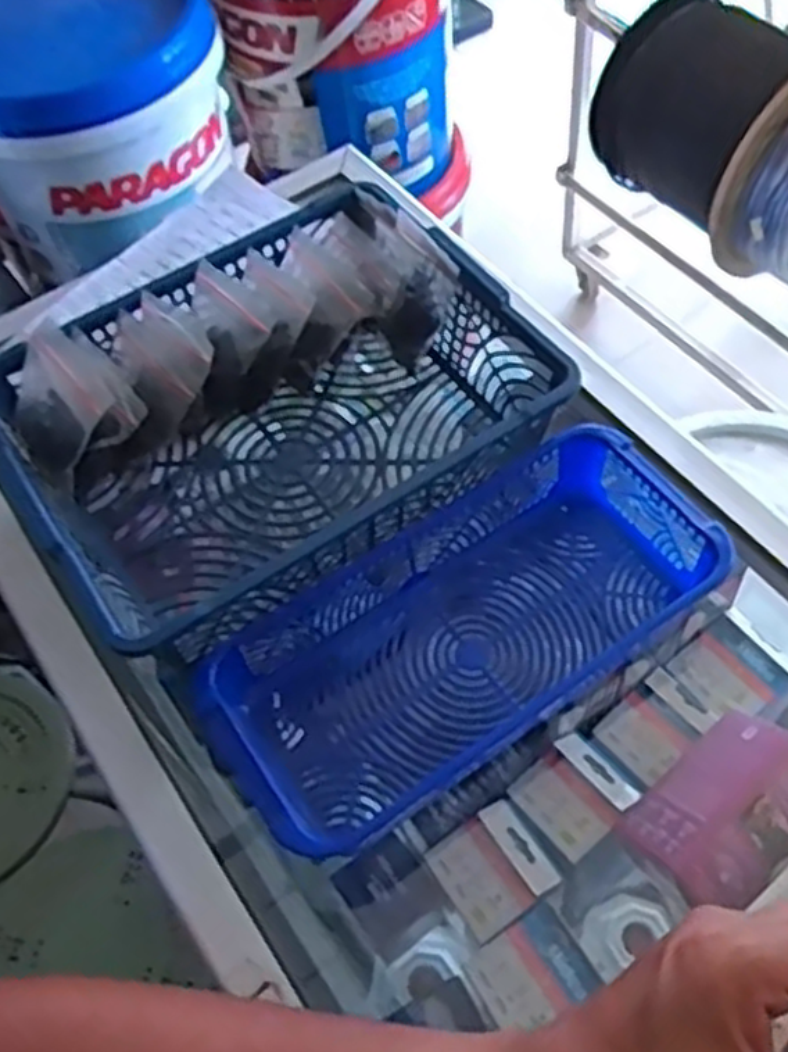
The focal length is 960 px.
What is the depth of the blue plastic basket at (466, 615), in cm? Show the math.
Edge pixels: (238, 783), (683, 494)
True span: about 28.4 cm
Apparent span = sqrt((683 - 238)^2 + (783 - 494)^2) = 531 px
Depth = focal length * true span / apparent span = 960 * 28.4 / 531 = 51.3 cm
